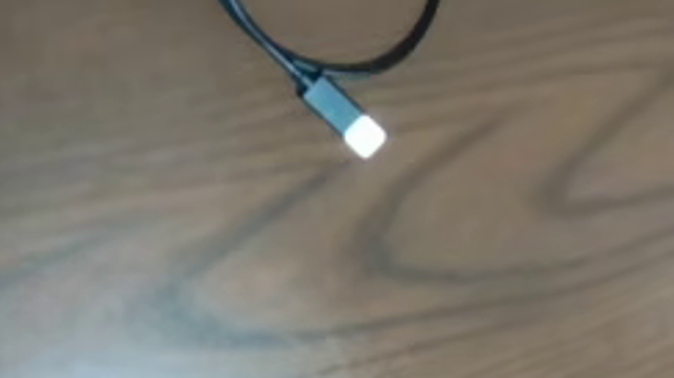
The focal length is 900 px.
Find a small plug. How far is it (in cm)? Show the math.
Pixel: (327, 97)
Endpoints: (312, 84), (378, 150)
Span in pixels = √((378 − 312)² + (150 − 84)²) = 93 px
True span ≈ 4.2 cm
Distance = focal length × true span ÷ span in pixels = 900 × 4.2 ÷ 93 = 40.6 cm
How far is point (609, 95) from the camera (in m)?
0.436
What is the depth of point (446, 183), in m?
0.411
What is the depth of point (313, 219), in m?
0.393
